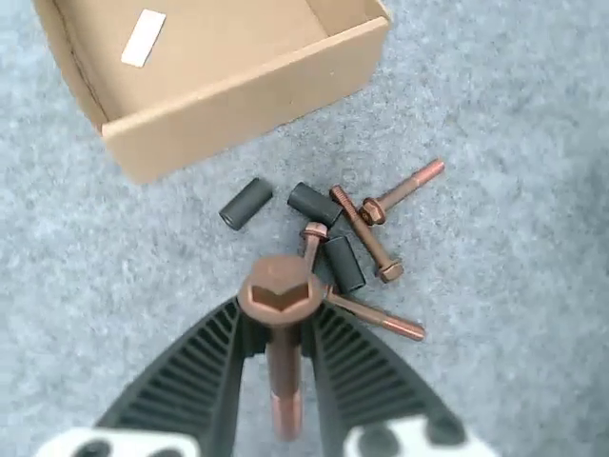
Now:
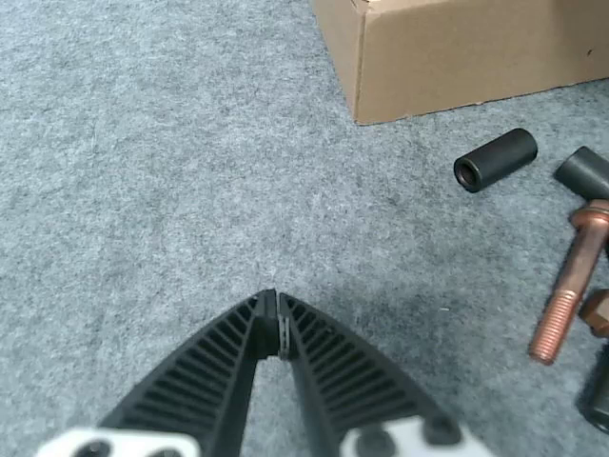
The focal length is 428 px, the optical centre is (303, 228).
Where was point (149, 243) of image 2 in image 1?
[1, 338]
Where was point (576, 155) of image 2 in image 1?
[296, 190]
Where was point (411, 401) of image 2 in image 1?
on the gripper
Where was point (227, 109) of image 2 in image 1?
[32, 202]
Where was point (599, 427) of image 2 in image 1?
hidden
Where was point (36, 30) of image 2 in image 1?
out of view
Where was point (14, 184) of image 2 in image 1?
out of view
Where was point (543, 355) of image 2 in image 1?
hidden
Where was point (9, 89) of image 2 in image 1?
out of view
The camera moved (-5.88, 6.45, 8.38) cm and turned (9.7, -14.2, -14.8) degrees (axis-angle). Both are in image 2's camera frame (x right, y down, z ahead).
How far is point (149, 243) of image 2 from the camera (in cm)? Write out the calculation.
In image 1: (1, 338)
Lens distortion: small
Without the rotation = (1, 338) rotated by (-9.7, 14.2, 14.8) degrees = (105, 336)
Shift in y = 336 - 243 = 93 px
Pixels from centre = 336 - 228 = 108 px
Depth = (focal length * move down - pixels from centre * move ahead) / shift = (428 * 6.45 - 108 * 8.38) / 93 = (2760.6 - 905.04) / 93 = 1855.56 / 93 = 20.0 cm
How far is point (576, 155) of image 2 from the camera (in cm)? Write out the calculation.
In image 1: (296, 190)
Lens distortion: small
Without the rotation = (296, 190) rotated by (-9.7, 14.2, 14.8) degrees = (404, 276)
Shift in x = 404 - 576 = -172 px
Pixels from centre = 404 - 303 = 101 px
Depth = (focal length * move right - pixels from centre * move ahead) / shift = (428 * (-5.88) - 101 * 8.38) / (-172) = (-2516.64 - 846.38) / (-172) = -3363.02 / (-172) = 19.6 cm
